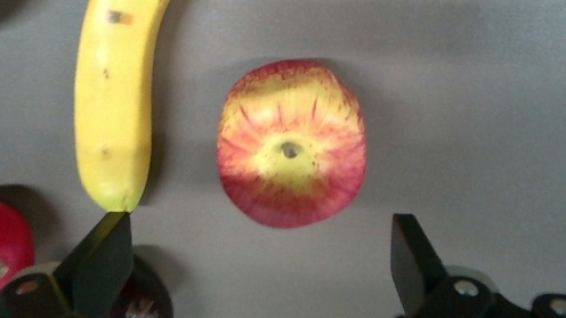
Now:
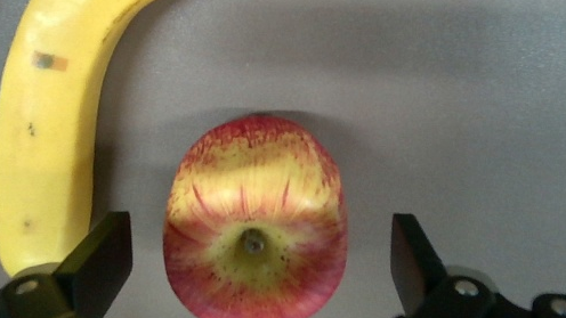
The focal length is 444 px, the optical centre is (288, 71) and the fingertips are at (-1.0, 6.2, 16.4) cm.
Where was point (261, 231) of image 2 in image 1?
[295, 142]
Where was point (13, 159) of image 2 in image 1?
[92, 98]
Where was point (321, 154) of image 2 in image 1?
[342, 86]
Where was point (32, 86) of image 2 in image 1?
[106, 38]
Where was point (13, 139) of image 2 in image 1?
[91, 82]
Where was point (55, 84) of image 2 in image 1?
[123, 36]
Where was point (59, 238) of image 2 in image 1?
[130, 165]
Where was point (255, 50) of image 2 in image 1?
[282, 8]
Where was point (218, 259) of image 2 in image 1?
[262, 165]
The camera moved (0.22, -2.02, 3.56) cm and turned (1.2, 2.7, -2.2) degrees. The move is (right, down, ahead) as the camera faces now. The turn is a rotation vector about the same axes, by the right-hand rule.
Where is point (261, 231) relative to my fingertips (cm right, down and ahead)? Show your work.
Same point in image 1: (295, 142)
Lens distortion: small
Without the rotation = (295, 142) rotated by (-1.2, -2.7, 2.2) degrees = (271, 151)
Shift in y = 151 - 231 = -80 px
Pixels from centre = 151 - 71 = 80 px
Depth = (focal length · move down - pixels from centre · move ahead) / shift = (444 · (-2.02) - 80 · 3.56) / (-80) = (-896.88 - 284.8) / (-80) = -1181.68 / (-80) = 14.8 cm
Right of the camera = (x - centre x) · depth / focal length = (261 - 288) · 14.8 / 444 = -0.9 cm
Down from the camera = (y - centre y) · depth / focal length = (231 - 71) · 14.8 / 444 = 5.3 cm
From the fingertips = (right, down, depth) - fingertips = (-0.9, 5.3, 14.8) - (-1.0, 6.2, 16.4) = (0.1, -0.9, -1.6) cm
Between the fingers? yes
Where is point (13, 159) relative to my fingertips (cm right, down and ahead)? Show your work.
Same point in image 1: (92, 98)
Lens distortion: small
Without the rotation = (92, 98) rotated by (-1.2, -2.7, 2.2) degrees = (65, 100)
Shift in y = 100 - 159 = -59 px
Pixels from centre = 100 - 71 = 29 px
Depth = (focal length · move down - pixels from centre · move ahead) / shift = (444 · (-2.02) - 29 · 3.56) / (-59) = (-896.88 - 103.24) / (-59) = -1000.12 / (-59) = 17.0 cm
Right of the camera = (x - centre x) · depth / focal length = (13 - 288) · 17.0 / 444 = -10.5 cm
Down from the camera = (y - centre y) · depth / focal length = (159 - 71) · 17.0 / 444 = 3.4 cm
From the fingertips = (right, down, depth) - fingertips = (-10.5, 3.4, 17.0) - (-1.0, 6.2, 16.4) = (-9.5, -2.8, 0.6) cm
Between the fingers? no
